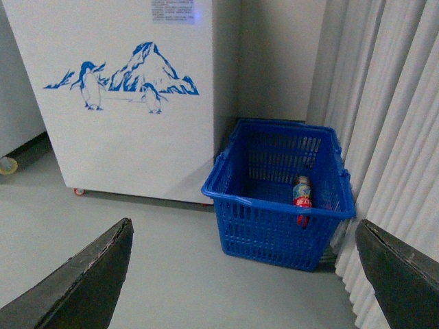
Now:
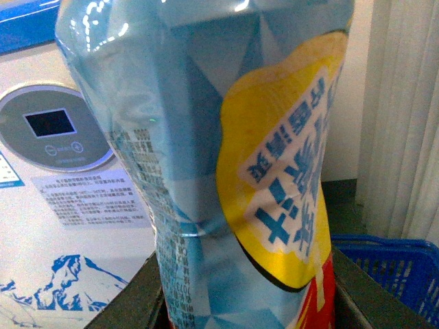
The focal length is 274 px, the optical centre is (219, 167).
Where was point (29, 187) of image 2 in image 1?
out of view
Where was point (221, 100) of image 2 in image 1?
out of view
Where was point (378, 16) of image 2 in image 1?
out of view
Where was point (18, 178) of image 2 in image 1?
out of view
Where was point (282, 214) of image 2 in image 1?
out of view
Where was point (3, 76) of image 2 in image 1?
out of view
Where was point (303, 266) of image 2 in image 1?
moved
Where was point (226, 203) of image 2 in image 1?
out of view
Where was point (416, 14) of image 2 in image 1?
out of view
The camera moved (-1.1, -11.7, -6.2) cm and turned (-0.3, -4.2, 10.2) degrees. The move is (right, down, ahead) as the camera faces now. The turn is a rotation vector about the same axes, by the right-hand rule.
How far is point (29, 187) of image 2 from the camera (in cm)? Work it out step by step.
Same point in image 1: out of view, so can't triangulate
Depth ≈ 26.8 cm
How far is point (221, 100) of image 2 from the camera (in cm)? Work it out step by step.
Same point in image 1: out of view, so can't triangulate
Depth ≈ 5.1 cm
